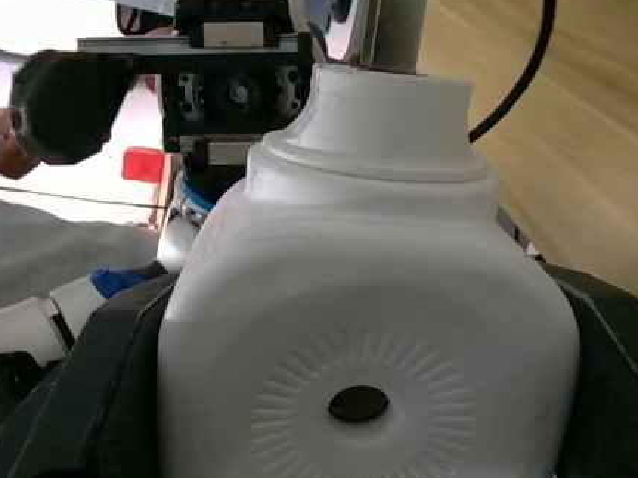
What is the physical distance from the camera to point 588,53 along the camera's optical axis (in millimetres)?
403

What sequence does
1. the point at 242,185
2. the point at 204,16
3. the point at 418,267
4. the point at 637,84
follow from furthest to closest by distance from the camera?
1. the point at 637,84
2. the point at 204,16
3. the point at 242,185
4. the point at 418,267

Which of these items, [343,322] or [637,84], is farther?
[637,84]

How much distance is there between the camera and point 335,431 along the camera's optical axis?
79mm

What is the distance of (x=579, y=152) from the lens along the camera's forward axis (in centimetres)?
39.7

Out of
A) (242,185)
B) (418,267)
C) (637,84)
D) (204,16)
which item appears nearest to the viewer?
(418,267)

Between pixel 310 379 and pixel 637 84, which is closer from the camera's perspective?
pixel 310 379

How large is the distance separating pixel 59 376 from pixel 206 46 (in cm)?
14.1

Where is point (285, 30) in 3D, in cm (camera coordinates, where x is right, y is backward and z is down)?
(-1.1, -18.8, -6.9)

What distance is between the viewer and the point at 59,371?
67mm

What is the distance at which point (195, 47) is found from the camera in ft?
0.601

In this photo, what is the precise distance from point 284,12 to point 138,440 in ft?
0.501

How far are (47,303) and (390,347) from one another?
0.323 meters

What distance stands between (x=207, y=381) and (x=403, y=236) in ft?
0.100

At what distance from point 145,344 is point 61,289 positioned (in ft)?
1.016

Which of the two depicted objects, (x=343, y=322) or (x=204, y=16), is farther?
(x=204, y=16)

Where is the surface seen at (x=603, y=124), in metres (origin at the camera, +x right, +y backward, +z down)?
(0.188, -0.383, -0.076)

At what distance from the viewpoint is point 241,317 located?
0.230 ft

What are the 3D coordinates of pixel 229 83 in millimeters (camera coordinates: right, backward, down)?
(-30, -188, -51)

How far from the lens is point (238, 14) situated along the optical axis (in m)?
0.184

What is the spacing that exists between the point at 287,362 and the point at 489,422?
0.093ft

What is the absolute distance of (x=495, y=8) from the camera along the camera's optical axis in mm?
519

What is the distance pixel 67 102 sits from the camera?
0.140 m
